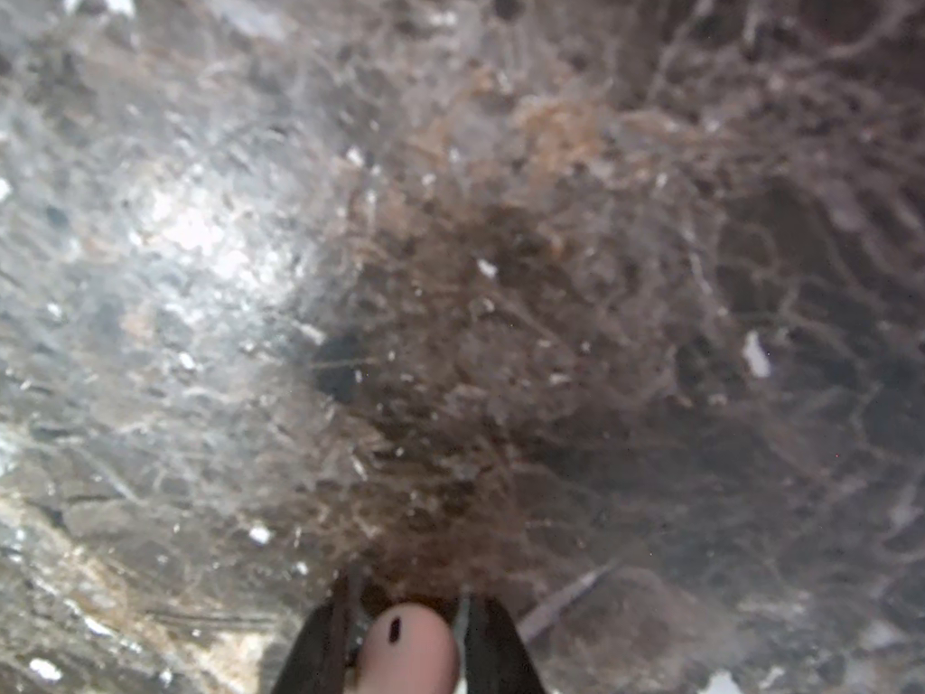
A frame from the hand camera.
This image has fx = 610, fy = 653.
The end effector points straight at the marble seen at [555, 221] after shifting 0.019 m right and 0.062 m up.
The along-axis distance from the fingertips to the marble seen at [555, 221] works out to 0.006 m.
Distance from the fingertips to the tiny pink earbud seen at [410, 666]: 0.007 m.
